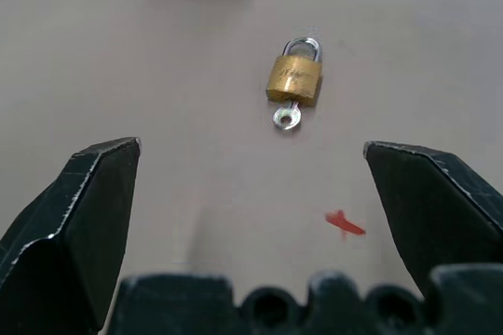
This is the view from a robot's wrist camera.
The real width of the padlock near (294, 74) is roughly 0.023 metres.
